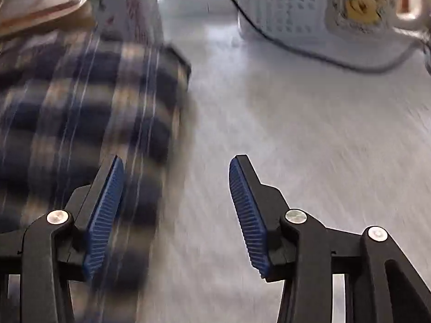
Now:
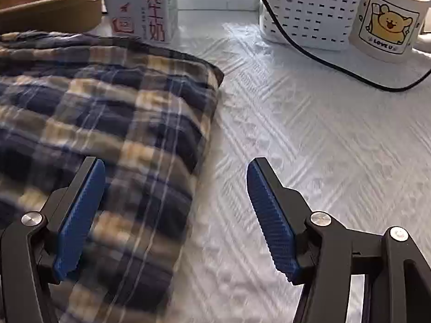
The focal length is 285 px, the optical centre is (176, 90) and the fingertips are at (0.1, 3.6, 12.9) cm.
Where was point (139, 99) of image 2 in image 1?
[115, 99]
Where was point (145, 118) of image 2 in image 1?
[121, 114]
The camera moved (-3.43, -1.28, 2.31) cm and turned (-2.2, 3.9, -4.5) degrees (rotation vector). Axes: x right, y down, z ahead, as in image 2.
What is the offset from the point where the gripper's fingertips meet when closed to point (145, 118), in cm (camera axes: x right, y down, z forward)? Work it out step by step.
Match in image 1: (121, 114)
Lens distortion: small
With the camera's turn undone = (121, 114) rotated by (2.2, -3.9, 4.5) degrees = (99, 98)
Disparity in x = 99 − 145 = -46 px
Pixels from centre = 99 − 176 = -77 px
Depth = (focal length × move right − pixels from centre × move ahead) ÷ disparity = (285 × (-3.43) − (-77) × 2.31) ÷ (-46) = (-977.55 − (-177.87)) ÷ (-46) = -799.68 ÷ (-46) = 17.4 cm
Right of the camera = (x − centre x) × depth ÷ focal length = (145 − 176) × 17.4 ÷ 285 = -1.9 cm
Down from the camera = (y − centre y) × depth ÷ focal length = (118 − 90) × 17.4 ÷ 285 = 1.7 cm
Offset = (right, down, depth) − fingertips = (-1.9, 1.7, 17.4) − (0.1, 3.6, 12.9) = (-2.0, -1.9, 4.5) cm
Is that point where the fingertips would close? no
